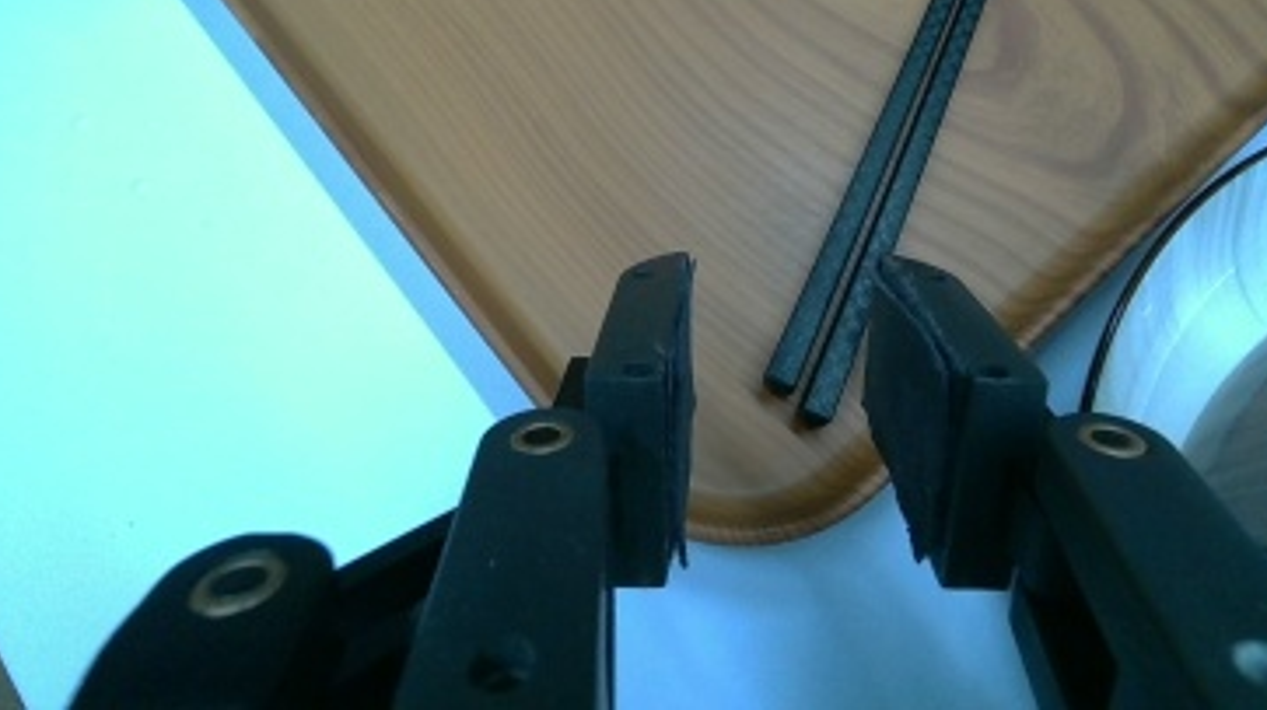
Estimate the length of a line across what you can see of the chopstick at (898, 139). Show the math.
Real span ≈ 1.3 cm
Edge pixels: (872, 129), (927, 150)
Span in pixels = √((927 - 872)² + (150 - 129)²) = 59 px
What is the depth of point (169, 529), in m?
0.135
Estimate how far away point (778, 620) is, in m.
0.133
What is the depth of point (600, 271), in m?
0.153
